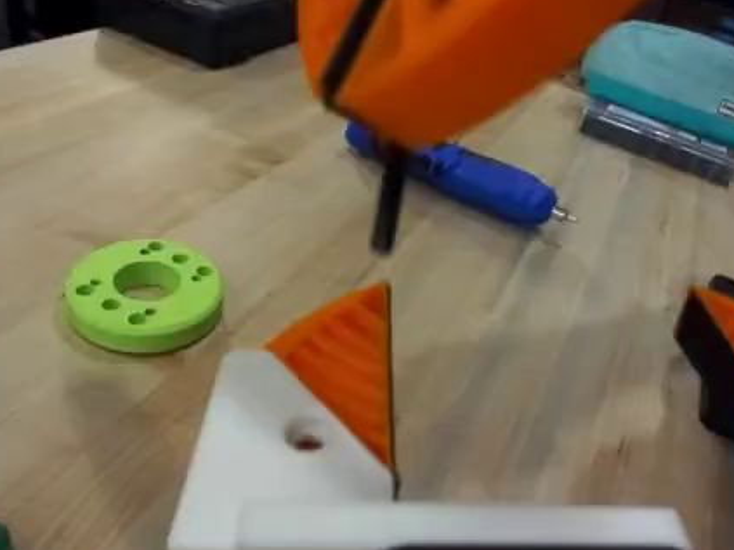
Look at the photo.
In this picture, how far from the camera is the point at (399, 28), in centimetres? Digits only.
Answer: 9.6
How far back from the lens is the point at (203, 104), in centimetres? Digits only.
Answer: 63.4
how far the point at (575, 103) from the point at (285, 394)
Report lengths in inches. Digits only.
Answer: 32.1
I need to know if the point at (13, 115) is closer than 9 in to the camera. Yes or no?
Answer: no
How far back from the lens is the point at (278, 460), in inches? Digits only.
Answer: 5.7
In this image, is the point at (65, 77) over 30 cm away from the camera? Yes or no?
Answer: yes
